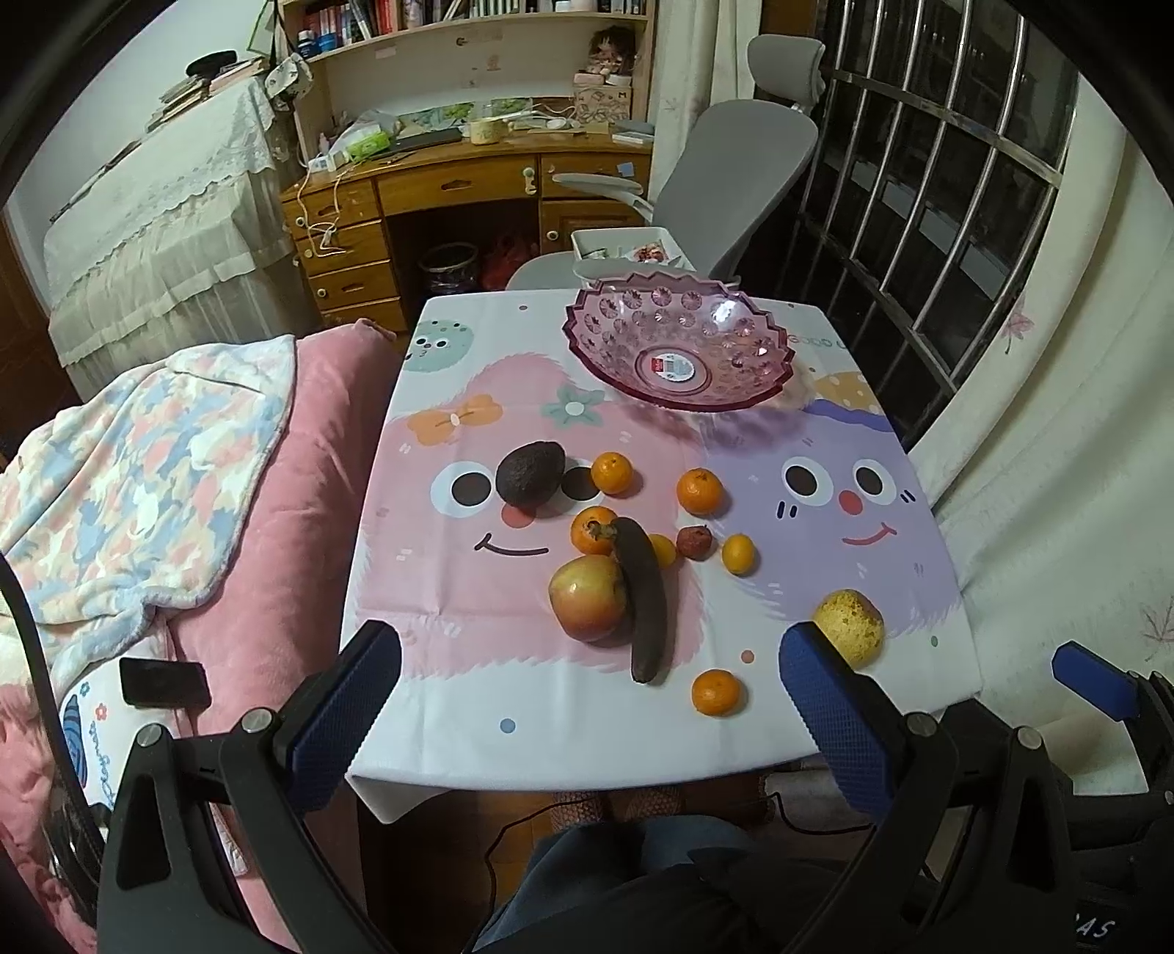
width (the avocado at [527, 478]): 0.075 metres
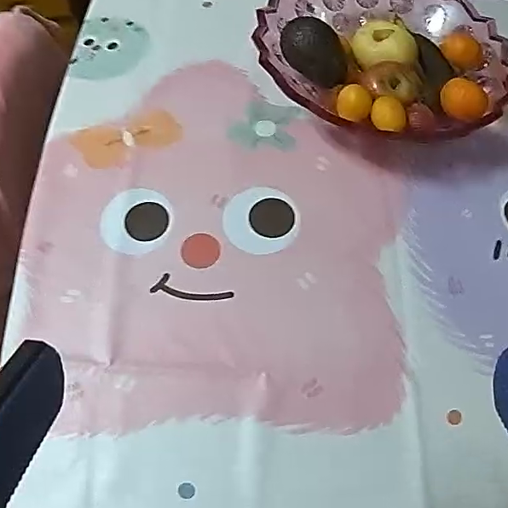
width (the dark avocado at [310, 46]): 0.073 metres
